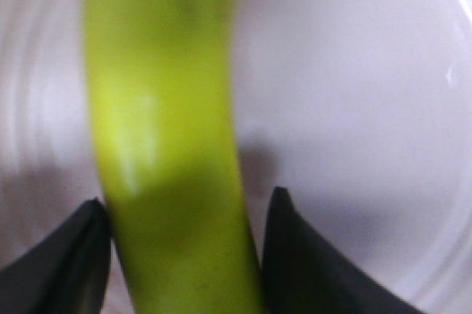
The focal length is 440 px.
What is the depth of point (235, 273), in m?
0.111
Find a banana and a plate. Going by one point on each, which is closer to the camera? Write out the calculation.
Banana: at (158, 0), depth ≈ 10.3 cm
Plate: at (358, 54), depth ≈ 14.1 cm
Compare the depths: 10.3 < 14.1
Answer: banana
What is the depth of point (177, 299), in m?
0.109
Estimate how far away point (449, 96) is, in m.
0.143
